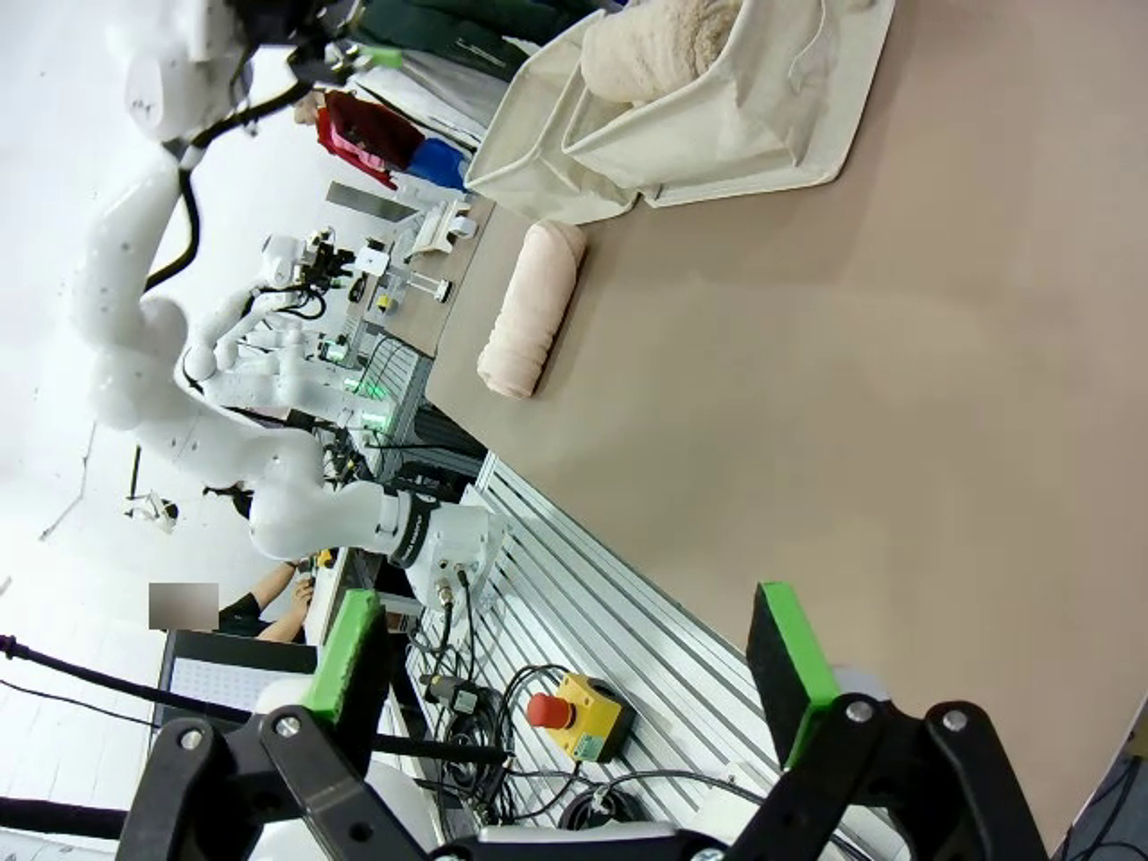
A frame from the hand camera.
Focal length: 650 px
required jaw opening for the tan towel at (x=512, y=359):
7.1 cm.
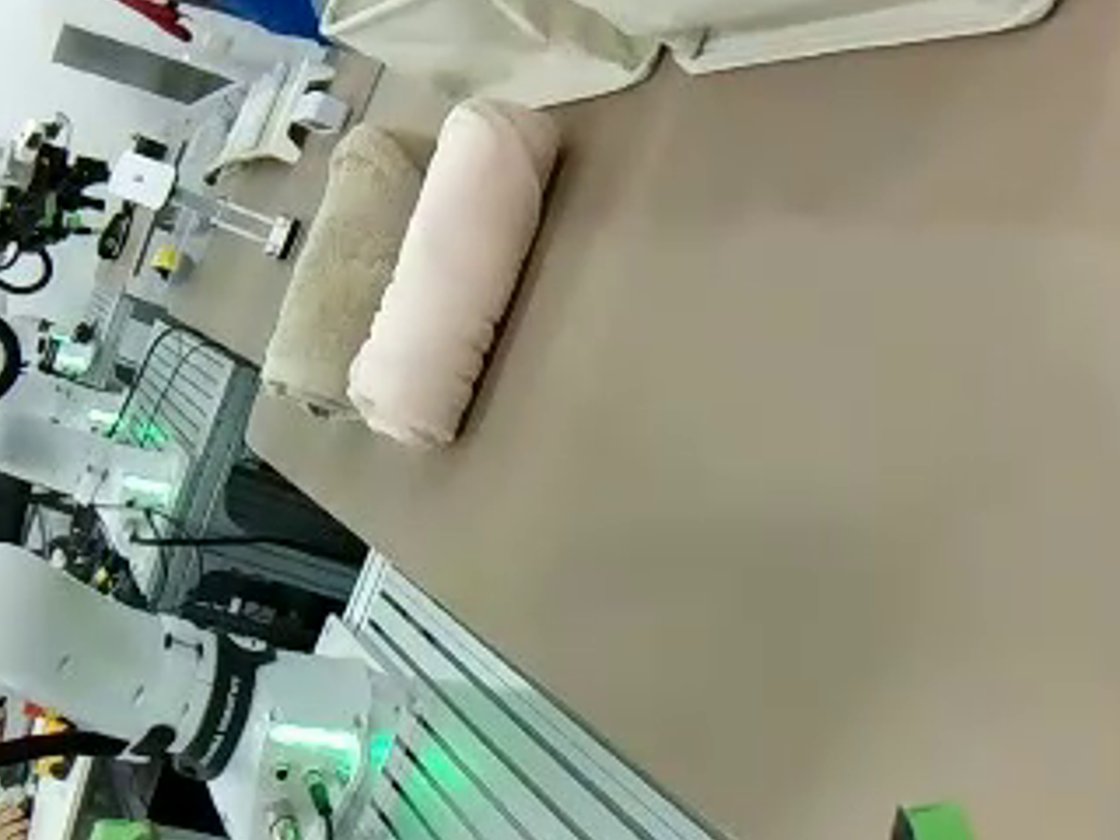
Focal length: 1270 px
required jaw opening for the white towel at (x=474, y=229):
7.0 cm.
